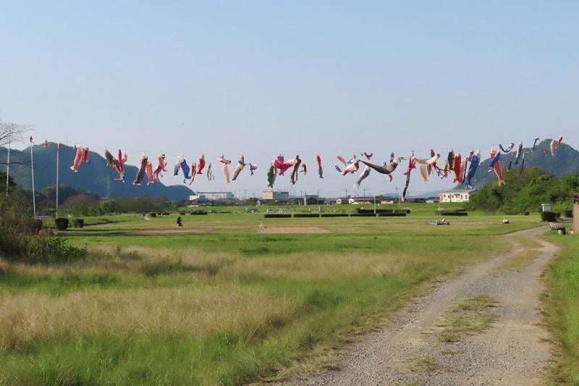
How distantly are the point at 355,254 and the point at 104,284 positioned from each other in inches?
587

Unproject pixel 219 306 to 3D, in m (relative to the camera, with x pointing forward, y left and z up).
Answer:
(13.55, 1.49, -2.43)

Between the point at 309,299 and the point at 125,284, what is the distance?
297 inches

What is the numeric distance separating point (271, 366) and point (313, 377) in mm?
906

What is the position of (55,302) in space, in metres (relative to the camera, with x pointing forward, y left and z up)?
(15.10, 5.58, -2.60)

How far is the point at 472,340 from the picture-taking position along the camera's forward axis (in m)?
11.1

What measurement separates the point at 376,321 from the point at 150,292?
711 cm

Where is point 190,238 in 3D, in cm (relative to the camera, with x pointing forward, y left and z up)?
(5162, 805, -372)

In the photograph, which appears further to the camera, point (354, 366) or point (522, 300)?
point (522, 300)

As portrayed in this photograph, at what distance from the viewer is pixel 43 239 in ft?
99.4

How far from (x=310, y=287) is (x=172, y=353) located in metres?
8.83

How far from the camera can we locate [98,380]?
28.5ft

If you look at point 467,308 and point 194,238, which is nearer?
point 467,308

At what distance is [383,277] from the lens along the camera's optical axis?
22125mm

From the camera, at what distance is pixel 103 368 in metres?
9.37

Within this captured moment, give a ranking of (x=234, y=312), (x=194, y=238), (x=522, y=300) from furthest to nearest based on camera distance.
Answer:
(x=194, y=238) → (x=522, y=300) → (x=234, y=312)

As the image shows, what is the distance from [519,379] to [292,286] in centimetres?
1135

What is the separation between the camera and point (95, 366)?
949 cm

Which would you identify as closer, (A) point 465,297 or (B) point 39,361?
(B) point 39,361

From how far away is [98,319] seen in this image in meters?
12.8

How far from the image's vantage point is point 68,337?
11688 mm

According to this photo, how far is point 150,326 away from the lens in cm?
1210

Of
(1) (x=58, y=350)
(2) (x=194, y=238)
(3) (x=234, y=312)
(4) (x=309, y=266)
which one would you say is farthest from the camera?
(2) (x=194, y=238)
